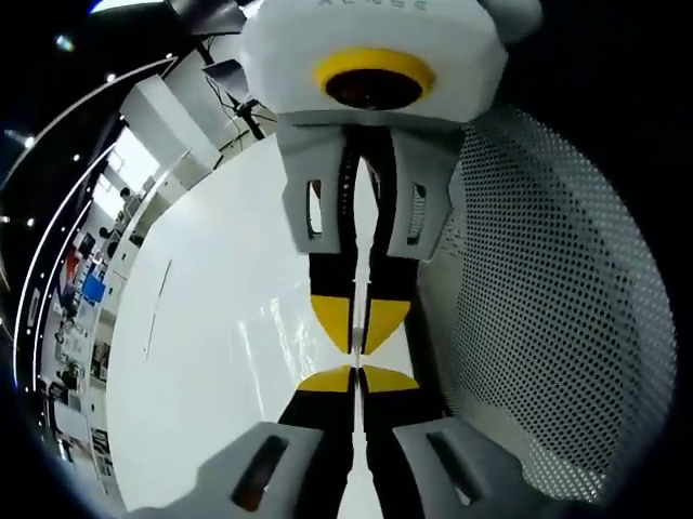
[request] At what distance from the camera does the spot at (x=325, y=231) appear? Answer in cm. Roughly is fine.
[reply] Maybe 11 cm.
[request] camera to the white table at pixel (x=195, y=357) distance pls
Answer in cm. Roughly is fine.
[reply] I'd estimate 28 cm.
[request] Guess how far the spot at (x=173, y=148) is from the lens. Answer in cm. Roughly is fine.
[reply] The spot at (x=173, y=148) sits about 285 cm away.
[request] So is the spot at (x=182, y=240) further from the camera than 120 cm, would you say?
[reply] no
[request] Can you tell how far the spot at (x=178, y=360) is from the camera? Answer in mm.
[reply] I'd say 296 mm.
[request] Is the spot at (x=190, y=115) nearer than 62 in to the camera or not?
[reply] no
